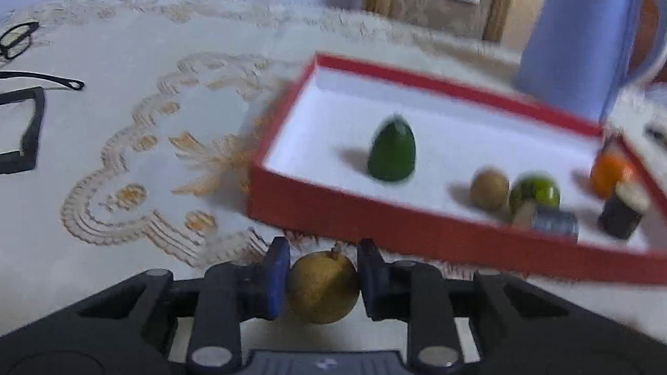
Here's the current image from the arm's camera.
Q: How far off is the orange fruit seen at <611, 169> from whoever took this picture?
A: 0.256 metres
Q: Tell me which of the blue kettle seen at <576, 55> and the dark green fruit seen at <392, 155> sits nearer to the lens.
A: the dark green fruit
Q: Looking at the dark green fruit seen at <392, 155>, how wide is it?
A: 0.028 metres
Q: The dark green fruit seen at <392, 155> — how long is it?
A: 0.039 metres
